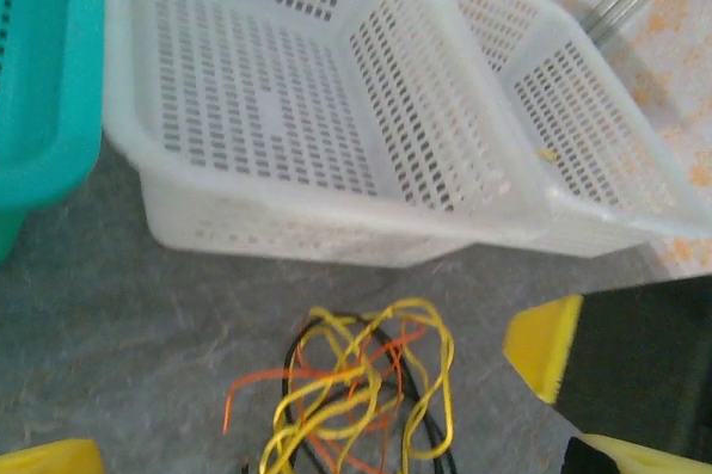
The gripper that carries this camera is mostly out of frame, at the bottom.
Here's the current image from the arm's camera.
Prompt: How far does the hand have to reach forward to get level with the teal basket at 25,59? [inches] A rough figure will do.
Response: 9 in

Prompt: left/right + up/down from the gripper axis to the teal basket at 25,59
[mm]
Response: left by 183 mm and up by 74 mm

